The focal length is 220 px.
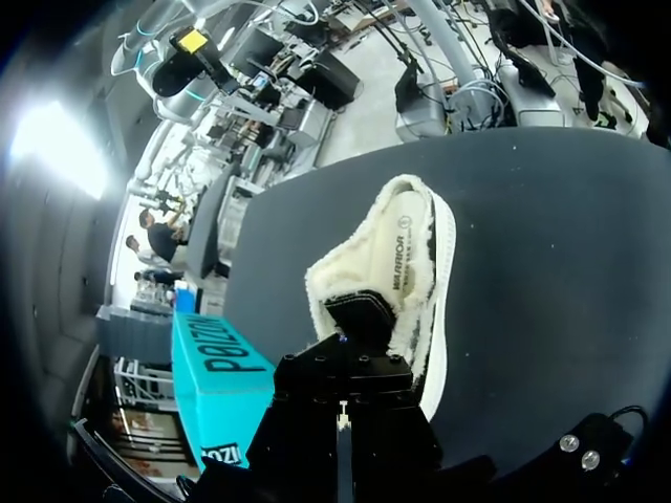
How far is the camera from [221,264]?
1126mm

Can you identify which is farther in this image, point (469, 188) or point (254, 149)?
point (254, 149)

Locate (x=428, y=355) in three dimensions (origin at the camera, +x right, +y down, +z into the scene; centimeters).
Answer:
(6.6, 7.5, 14.8)

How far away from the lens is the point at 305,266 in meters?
0.350

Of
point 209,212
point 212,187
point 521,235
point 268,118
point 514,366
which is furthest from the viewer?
point 268,118

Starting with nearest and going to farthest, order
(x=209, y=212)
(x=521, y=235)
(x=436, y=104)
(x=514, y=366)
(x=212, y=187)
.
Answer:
1. (x=514, y=366)
2. (x=521, y=235)
3. (x=436, y=104)
4. (x=209, y=212)
5. (x=212, y=187)

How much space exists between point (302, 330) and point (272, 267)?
161 mm

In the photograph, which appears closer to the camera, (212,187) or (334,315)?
(334,315)

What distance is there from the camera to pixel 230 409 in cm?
21.5

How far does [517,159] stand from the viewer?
0.525 feet

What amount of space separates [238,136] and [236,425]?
3.946 meters

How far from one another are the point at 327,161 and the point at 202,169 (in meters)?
2.949

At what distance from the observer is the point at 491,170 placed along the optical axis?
18.1 cm

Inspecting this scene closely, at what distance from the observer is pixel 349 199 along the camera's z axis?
1.043 ft

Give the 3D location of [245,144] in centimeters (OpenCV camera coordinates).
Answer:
(-154.2, -182.7, 299.0)

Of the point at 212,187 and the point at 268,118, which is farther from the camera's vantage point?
the point at 268,118

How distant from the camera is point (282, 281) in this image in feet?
1.271

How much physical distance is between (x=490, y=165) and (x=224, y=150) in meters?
3.956

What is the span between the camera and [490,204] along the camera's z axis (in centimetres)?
17.8

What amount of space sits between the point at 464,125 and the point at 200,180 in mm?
4095

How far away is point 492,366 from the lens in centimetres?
14.3

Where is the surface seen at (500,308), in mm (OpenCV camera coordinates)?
(138, 44, 153)

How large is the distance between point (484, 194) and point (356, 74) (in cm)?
256.0
